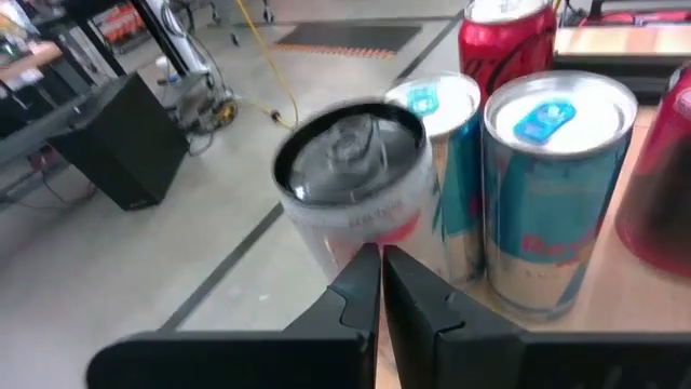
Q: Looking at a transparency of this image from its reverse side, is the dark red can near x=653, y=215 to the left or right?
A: left
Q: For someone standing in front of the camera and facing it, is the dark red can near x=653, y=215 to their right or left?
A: left
